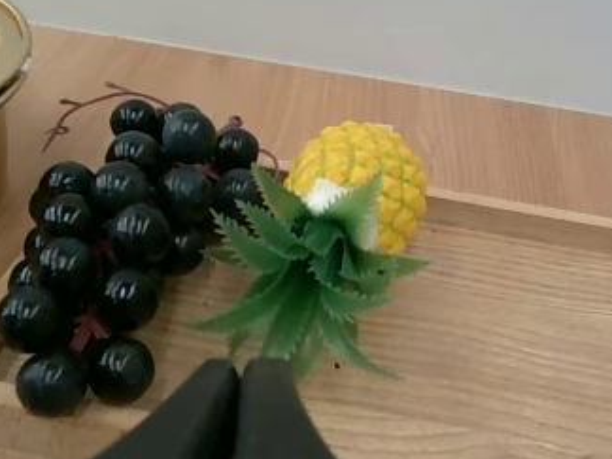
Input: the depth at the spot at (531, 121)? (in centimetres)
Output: 45 centimetres
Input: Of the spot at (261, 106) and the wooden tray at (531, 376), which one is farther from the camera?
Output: The spot at (261, 106)
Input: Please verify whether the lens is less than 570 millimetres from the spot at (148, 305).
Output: Yes
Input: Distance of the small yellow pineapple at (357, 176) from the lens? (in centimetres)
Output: 27 centimetres
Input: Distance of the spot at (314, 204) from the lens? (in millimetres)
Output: 264 millimetres
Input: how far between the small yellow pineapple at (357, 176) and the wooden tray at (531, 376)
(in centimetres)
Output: 10 centimetres
